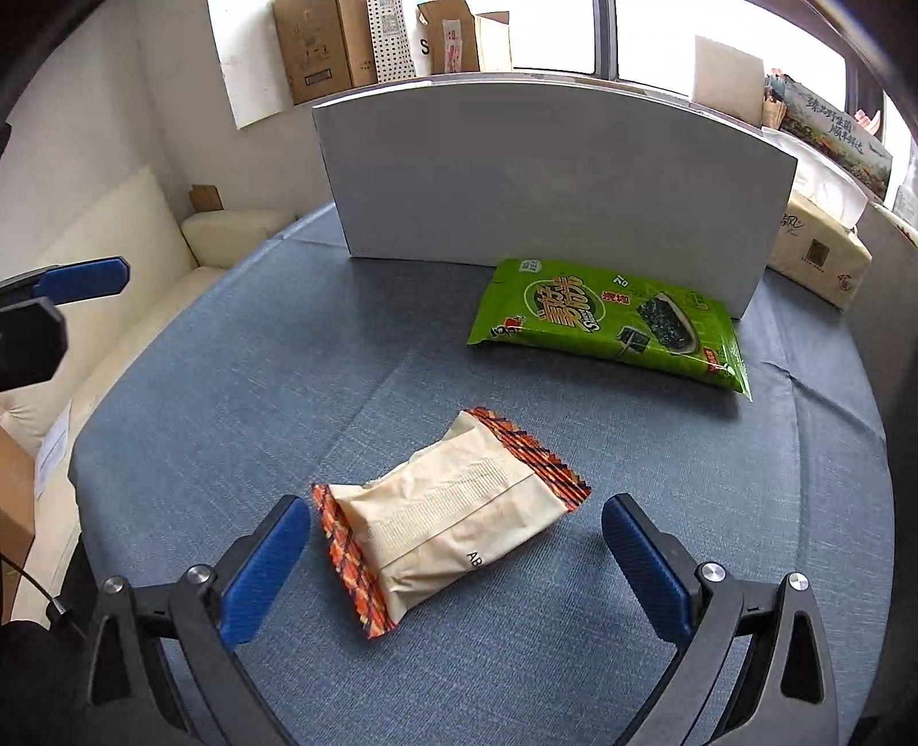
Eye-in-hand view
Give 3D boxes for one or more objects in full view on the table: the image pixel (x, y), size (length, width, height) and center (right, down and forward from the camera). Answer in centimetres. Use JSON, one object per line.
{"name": "beige snack packet", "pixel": [464, 500], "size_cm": [8.5, 5.5, 2.1], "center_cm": [-0.6, 4.4, 11.3]}

